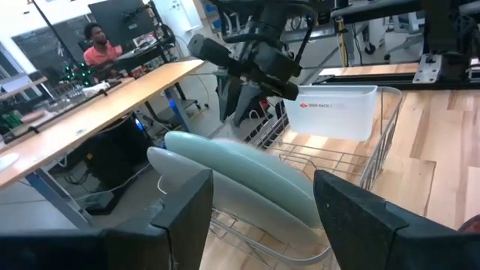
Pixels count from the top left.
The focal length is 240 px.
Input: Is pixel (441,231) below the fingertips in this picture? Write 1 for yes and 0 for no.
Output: 1.
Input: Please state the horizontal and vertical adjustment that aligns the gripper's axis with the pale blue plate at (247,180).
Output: The gripper should go 0.5 centimeters to the left and 7.2 centimeters down.
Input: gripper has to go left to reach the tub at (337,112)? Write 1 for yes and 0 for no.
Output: 0
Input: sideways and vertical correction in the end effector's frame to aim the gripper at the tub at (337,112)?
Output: The alignment correction needed for the tub at (337,112) in the gripper frame is 17.7 centimeters to the right and 6.0 centimeters down.
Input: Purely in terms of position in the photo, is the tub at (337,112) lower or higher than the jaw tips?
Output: In the photo, the tub at (337,112) appears higher than the jaw tips.
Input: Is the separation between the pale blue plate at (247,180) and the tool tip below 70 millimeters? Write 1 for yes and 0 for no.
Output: 0
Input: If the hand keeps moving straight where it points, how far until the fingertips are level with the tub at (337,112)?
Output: Still 36.9 centimeters.
